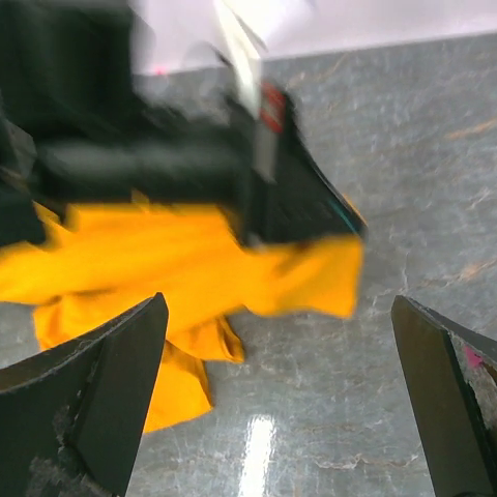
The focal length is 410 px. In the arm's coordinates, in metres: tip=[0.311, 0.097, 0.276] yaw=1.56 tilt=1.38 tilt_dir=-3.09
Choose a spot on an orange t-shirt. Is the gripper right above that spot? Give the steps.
Orange t-shirt: pixel (162, 259)
Where the gripper would land: (363, 403)
Error right in the picture ≈ -0.184 m
Error up in the picture ≈ 0.139 m
Picture right, in the arm's axes = (cos(yaw), sin(yaw)) = (cos(1.56), sin(1.56)) = (0.011, 1.000)
Picture up, in the arm's axes = (-sin(yaw), cos(yaw)) = (-1.000, 0.011)
Move = error right × picture right + error up × picture up = -0.184 × (0.011, 1.000) + 0.139 × (-1.000, 0.011) = (-0.141, -0.182) m
Goal = tip + move = (0.311, 0.097) + (-0.141, -0.182) = (0.170, -0.085) m
Distance to move = √((-0.141)² + (-0.182)²) = 0.230 m
Lined up (within 0.02 m)? 0.230 ≥ 0.02, so no
